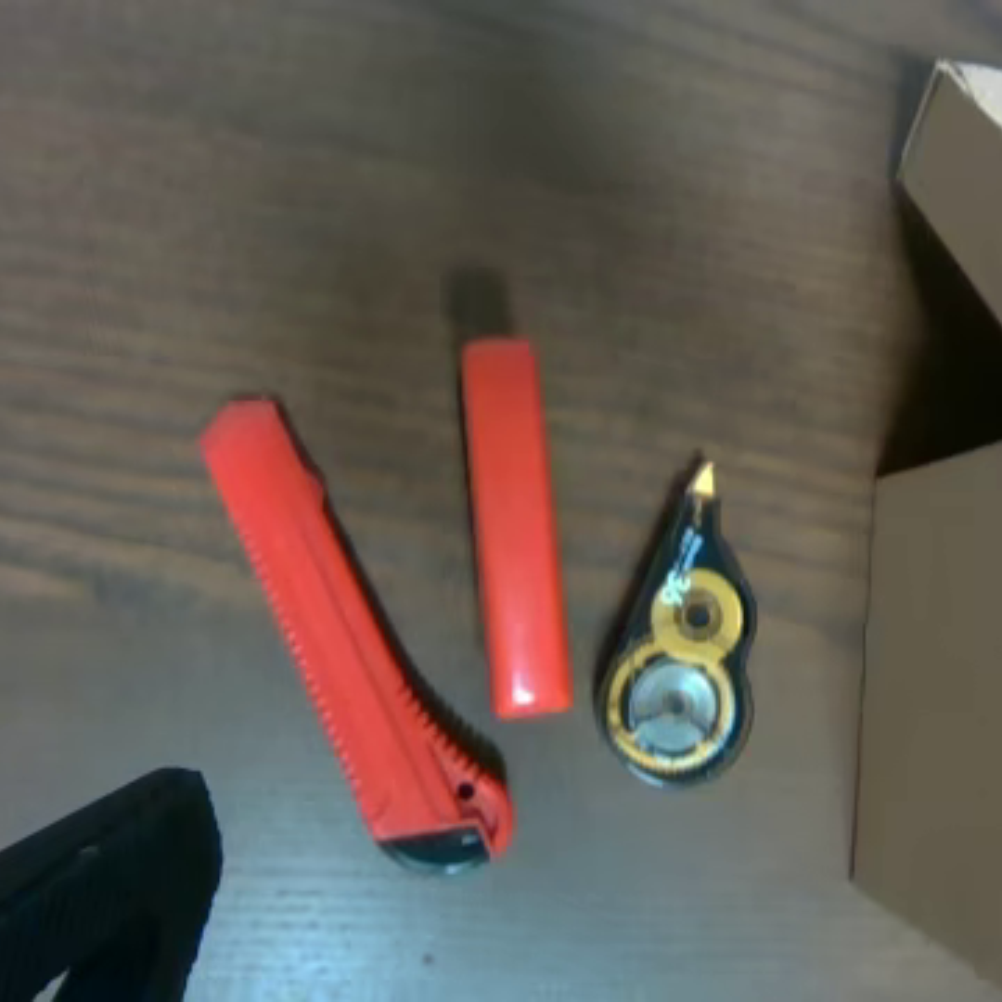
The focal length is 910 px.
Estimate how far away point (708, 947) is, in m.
0.278
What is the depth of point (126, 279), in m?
0.261
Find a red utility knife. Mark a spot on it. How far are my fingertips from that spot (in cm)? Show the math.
Where the fingertips would meet: at (616, 823), depth ≈ 9.5 cm
Red utility knife: at (435, 805), depth ≈ 25.0 cm
Forward = object depth − fingertip depth = 25.0 − 9.5 = 15.5 cm
Right of the fingertips ≈ -5.2 cm
Down from the fingertips ≈ 5.0 cm
Total distance = √(forward² + right² + down²) = √(15.5² + (-5.2)² + 5.0²) = 17.1 cm
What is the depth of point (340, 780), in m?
0.260
